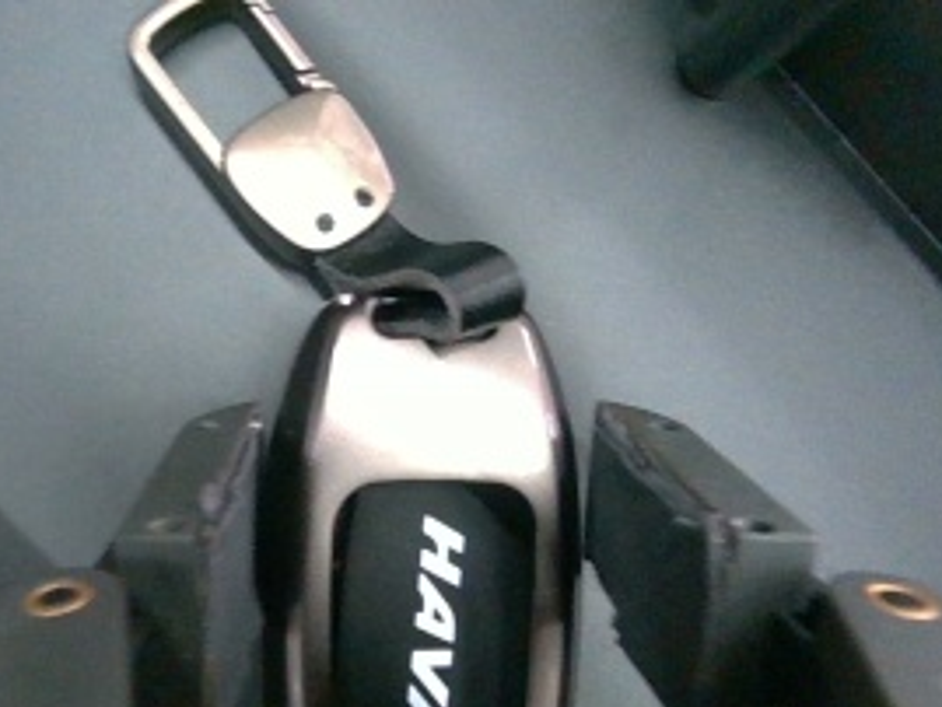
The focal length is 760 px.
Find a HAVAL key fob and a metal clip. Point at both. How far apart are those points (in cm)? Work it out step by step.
HAVAL key fob: pixel (418, 554), depth ≈ 8.3 cm
Metal clip: pixel (299, 166), depth ≈ 11.0 cm
Offset across the image ≈ 5.4 cm
Depth offset = 11.0 - 8.3 = 2.7 cm
Total distance = sqrt(offset across the image^2 + depth offset^2) = sqrt(5.4^2 + 2.7^2) = 6.0 cm
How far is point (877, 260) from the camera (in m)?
0.124
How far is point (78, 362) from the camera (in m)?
0.109
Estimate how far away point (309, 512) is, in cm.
8.3
